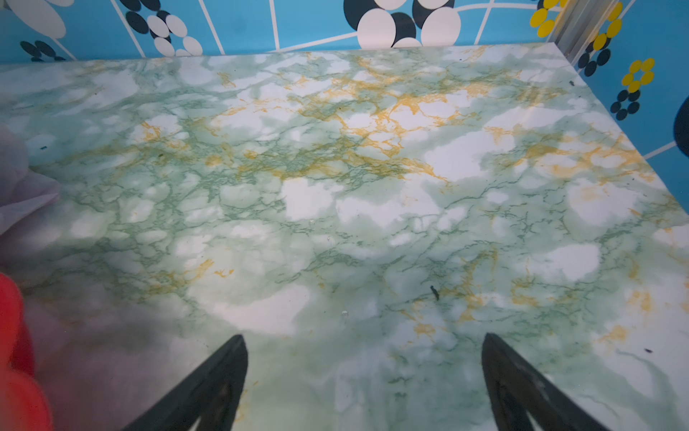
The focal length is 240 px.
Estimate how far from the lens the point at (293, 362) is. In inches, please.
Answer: It's about 5.8 in away.
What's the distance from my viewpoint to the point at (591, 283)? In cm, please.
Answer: It's 16.6 cm away.
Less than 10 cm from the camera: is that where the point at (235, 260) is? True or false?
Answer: false
